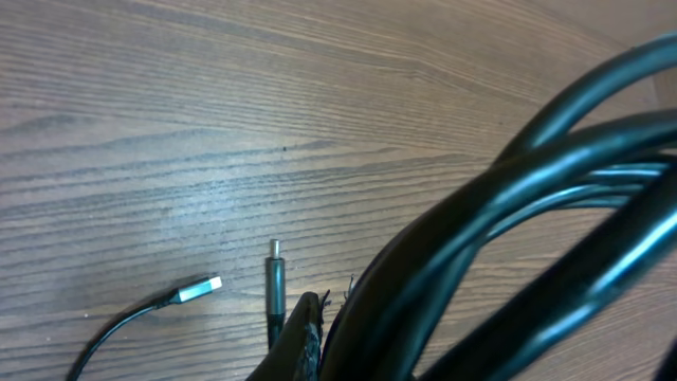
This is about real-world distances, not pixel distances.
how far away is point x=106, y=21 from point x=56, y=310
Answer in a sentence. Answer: Point x=56, y=310 and point x=106, y=21 are 19.2 cm apart.
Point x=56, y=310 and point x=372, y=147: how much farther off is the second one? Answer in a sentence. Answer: The front-to-back separation from point x=56, y=310 back to point x=372, y=147 is 13.1 cm.
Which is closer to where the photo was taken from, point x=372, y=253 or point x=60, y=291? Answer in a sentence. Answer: When point x=372, y=253 and point x=60, y=291 are compared by distance to the camera, the closer is point x=60, y=291.
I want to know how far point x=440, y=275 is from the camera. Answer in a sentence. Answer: The image puts point x=440, y=275 at a depth of 6.3 cm.
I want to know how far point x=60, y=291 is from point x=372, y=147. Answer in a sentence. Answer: The real-world distance between point x=60, y=291 and point x=372, y=147 is approximately 25.5 cm.
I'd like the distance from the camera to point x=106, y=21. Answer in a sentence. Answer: In this image, the depth of point x=106, y=21 is roughly 23.7 cm.
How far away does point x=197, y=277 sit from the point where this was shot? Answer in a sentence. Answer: Point x=197, y=277 lies at roughly 23.6 cm from the camera.
